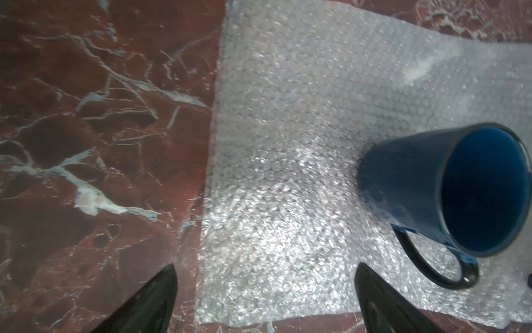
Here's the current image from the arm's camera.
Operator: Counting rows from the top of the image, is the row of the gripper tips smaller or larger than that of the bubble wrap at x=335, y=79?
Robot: larger
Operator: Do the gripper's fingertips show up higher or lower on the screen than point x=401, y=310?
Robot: higher
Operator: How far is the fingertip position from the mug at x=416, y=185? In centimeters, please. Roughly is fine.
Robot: 12 cm
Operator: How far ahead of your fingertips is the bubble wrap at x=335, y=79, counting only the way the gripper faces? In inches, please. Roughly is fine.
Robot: 6 in
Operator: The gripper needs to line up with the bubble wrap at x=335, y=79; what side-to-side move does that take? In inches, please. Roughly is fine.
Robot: 3 in to the right
